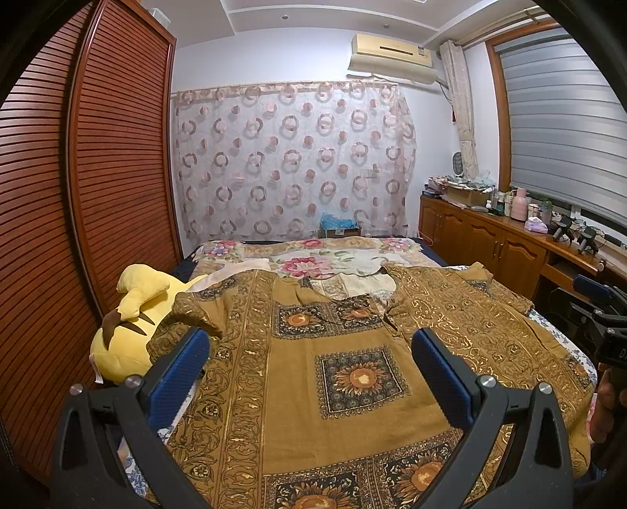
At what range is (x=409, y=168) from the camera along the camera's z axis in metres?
2.068

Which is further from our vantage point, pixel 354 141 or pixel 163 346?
pixel 354 141

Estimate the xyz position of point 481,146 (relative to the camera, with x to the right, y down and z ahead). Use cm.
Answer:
(154.6, -103.2, 159.9)

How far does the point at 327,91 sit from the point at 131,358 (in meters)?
2.275

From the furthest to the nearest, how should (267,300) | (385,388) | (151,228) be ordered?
1. (151,228)
2. (267,300)
3. (385,388)

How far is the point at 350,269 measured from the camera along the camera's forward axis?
1.215 metres

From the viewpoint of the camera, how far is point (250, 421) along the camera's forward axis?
8.08 inches

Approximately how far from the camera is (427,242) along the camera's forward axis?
86.35 inches

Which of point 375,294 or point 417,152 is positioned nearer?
point 375,294

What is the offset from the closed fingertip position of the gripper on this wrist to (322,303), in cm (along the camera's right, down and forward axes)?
(2.0, 4.1, 28.5)

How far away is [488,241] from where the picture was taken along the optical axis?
1334mm

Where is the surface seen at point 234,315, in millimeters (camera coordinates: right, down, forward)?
(-109, 78, 323)

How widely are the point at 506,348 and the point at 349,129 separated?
2.120m

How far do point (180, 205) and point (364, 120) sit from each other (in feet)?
6.151

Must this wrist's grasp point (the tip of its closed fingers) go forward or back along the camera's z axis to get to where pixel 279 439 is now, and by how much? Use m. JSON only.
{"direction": "forward", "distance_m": 0.056}

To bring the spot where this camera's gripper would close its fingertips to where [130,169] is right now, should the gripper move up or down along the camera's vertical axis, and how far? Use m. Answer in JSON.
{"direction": "up", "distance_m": 0.413}

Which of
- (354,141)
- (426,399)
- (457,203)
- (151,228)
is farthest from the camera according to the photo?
(354,141)

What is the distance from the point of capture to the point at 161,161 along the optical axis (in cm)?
100.7

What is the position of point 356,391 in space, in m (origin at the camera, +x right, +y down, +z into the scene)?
(0.052, 0.150, 0.243)

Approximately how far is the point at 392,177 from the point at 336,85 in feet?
3.313

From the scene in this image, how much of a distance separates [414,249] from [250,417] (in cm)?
147.1

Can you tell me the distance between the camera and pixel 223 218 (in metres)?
2.100

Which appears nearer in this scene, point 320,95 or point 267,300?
point 267,300

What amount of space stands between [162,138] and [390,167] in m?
1.876

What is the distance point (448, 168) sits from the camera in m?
2.109

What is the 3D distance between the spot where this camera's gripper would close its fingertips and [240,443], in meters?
0.168

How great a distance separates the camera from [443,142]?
200.0 cm
